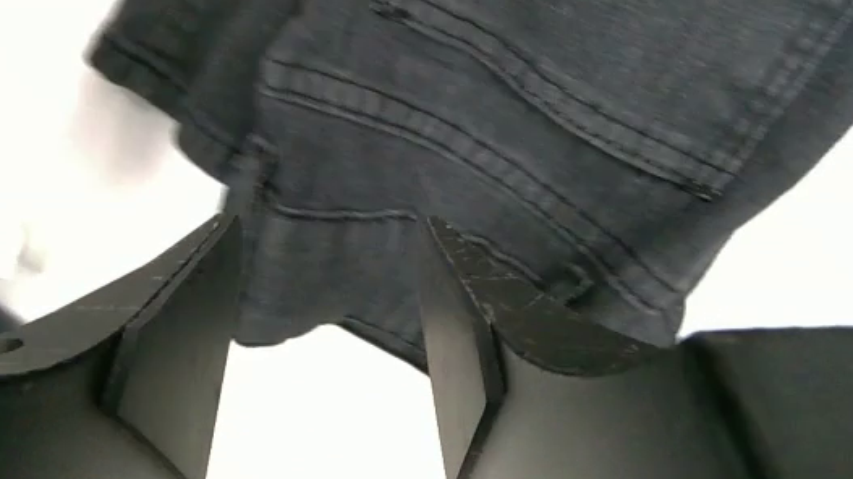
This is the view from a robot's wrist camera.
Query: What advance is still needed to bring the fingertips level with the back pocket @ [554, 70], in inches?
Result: 2.2 in
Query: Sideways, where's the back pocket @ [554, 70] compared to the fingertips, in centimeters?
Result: right: 6.7 cm
